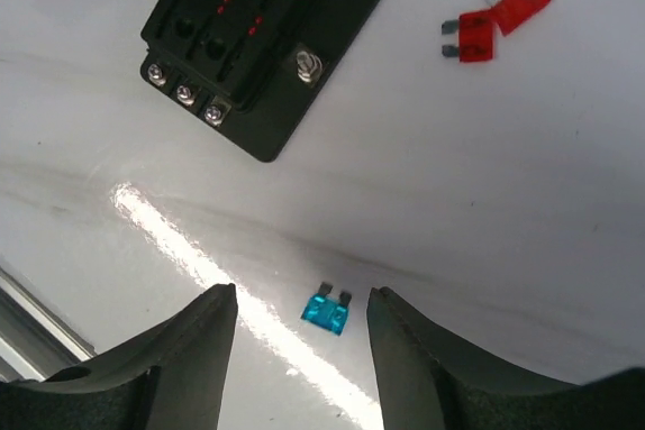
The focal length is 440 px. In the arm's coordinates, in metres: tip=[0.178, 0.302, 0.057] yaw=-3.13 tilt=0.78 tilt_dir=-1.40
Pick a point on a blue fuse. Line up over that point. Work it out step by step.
Blue fuse: pixel (326, 310)
Going straight down, the gripper lands at: (313, 272)
Error right in the image ~ 0.006 m
Error up in the image ~ -0.016 m
Image right, in the arm's axes = (cos(yaw), sin(yaw)) = (cos(-3.13), sin(-3.13)) = (-1.000, -0.012)
Image up, in the arm's axes = (-sin(yaw), cos(yaw)) = (0.012, -1.000)
Move = error right * image right + error up * image up = 0.006 * (-1.000, -0.012) + (-0.016) * (0.012, -1.000) = (-0.006, 0.016) m
Target = tip + move = (0.178, 0.302) + (-0.006, 0.016) = (0.172, 0.318) m
Distance to move = sqrt((-0.006)**2 + 0.016**2) = 0.017 m
Lined up to begin with (within 0.02 m)? 0.017 < 0.02, so yes
